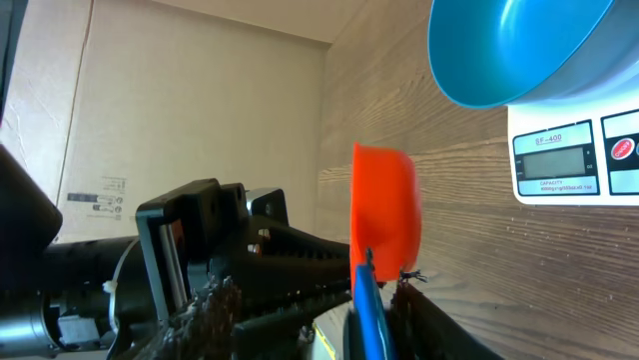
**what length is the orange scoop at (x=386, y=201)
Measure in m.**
Around 0.053 m long.

